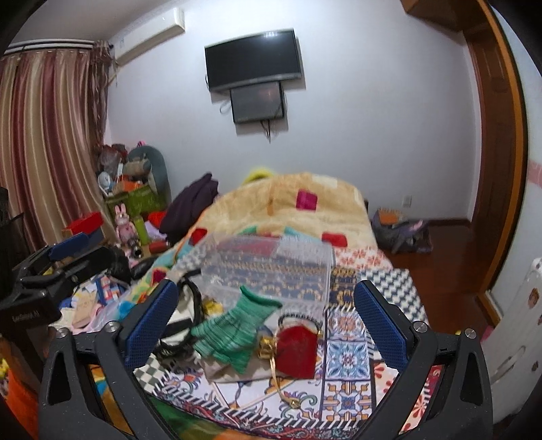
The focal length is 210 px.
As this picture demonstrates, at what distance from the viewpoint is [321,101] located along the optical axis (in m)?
1.337

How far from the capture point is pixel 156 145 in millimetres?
1716

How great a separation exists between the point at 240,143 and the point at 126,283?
132.0 cm

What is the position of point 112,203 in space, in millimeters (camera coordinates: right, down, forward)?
(-1347, -191, 1485)

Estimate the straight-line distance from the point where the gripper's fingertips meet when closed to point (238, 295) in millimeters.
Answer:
174

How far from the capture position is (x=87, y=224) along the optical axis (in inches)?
36.57

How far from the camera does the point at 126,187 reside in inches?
57.17

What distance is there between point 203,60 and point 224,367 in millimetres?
1972

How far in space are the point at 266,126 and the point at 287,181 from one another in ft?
2.765

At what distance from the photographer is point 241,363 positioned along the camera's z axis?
0.206 m

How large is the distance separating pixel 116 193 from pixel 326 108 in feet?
5.950

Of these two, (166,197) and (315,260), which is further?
(166,197)

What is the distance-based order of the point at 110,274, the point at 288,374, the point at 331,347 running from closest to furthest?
the point at 288,374 → the point at 331,347 → the point at 110,274

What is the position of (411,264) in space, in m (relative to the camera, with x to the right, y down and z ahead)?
(1.009, 0.275, 1.166)

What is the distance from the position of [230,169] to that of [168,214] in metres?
0.858

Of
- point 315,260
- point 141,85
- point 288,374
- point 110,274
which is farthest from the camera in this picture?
point 141,85

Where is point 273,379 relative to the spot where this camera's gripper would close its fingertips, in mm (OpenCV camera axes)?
(9, 164, 88)

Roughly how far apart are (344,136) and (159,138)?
5.369ft

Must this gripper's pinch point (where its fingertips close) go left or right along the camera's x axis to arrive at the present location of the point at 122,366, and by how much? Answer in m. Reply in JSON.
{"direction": "left", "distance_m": 0.047}

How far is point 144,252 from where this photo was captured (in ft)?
3.293

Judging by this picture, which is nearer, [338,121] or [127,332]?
[127,332]

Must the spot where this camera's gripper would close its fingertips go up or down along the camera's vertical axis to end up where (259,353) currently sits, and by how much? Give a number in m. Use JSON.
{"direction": "down", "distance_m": 0.119}

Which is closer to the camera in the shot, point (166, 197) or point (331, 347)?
point (331, 347)

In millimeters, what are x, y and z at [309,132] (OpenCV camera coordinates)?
(339, -704, 1466)

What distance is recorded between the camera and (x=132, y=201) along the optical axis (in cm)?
147.4

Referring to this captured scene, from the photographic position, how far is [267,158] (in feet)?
5.319

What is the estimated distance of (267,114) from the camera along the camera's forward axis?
1.395 m
